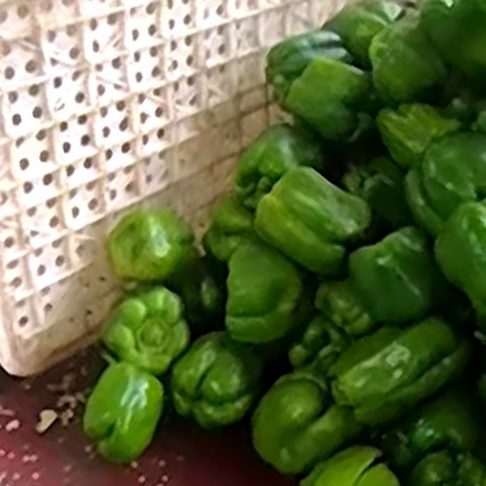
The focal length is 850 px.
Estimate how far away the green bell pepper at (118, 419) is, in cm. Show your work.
Opposite edges: (146, 370), (102, 458)
Actual span ≈ 7.6 cm
Span in the image = √((146 − 102)² + (458 − 370)²) = 98 px
Depth = focal length × actual span ÷ span in the image = 850 × 7.6 ÷ 98 = 65.9 cm
